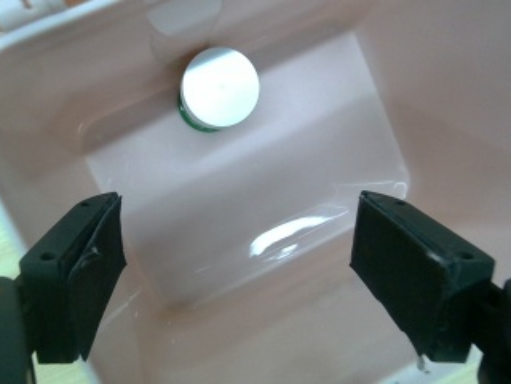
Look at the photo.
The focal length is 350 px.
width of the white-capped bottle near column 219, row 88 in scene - 4 cm.
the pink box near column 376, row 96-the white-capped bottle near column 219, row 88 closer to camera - The white-capped bottle.
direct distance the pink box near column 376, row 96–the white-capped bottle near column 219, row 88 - 13 cm.
